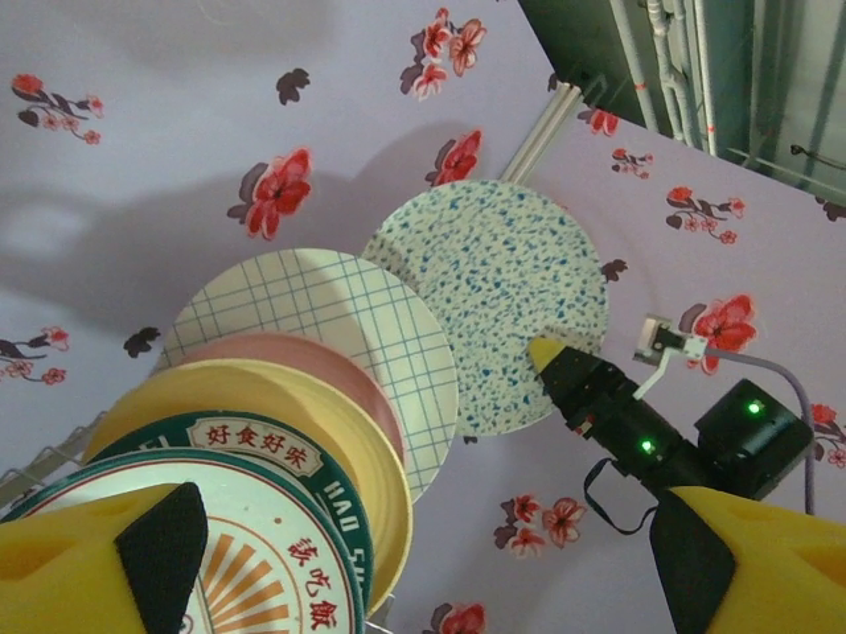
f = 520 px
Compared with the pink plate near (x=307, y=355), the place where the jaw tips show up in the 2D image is lower.
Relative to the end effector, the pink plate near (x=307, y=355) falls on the left.
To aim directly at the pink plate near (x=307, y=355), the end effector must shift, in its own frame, down.
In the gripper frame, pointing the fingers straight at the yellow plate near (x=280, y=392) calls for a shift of 9.0 centimetres to the left and 12.0 centimetres down.
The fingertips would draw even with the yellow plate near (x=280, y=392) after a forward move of 18.0 centimetres.
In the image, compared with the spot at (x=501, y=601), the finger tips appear higher.
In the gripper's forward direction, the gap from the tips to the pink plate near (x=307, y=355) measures 22.6 centimetres.
